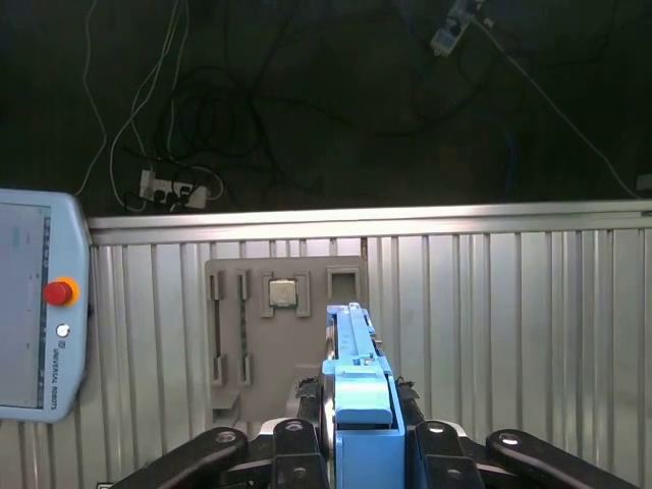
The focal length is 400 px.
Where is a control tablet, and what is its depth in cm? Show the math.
Pixel: (32, 307)
Endpoints: (44, 192), (44, 421)
Size in the image = 421 - 192 = 229 px
True size ≈ 29.2 cm
Depth = focal length * true size / size in the image = 400 * 29.2 / 229 = 51.0 cm
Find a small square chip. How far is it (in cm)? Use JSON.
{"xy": [283, 291], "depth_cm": 51.0}
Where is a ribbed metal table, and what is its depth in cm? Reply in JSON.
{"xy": [509, 335], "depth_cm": 52.4}
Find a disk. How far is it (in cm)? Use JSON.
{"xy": [356, 357], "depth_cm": 14.9}
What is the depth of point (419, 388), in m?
0.529
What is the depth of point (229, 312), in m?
0.522
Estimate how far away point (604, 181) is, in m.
1.327
